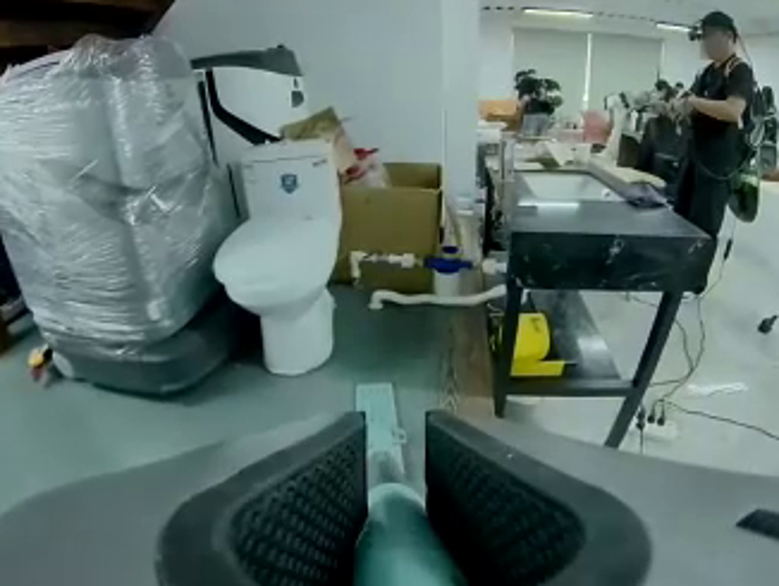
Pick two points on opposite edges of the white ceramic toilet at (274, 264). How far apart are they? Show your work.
Real size ~ 85.9 cm
Opposite edges: (267, 368), (284, 144)
Size in the image = sqrt((284 - 267)**2 + (368 - 144)**2) = 225 px
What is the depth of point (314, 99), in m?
1.990
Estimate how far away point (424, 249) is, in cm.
166.8
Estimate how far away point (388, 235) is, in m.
1.674
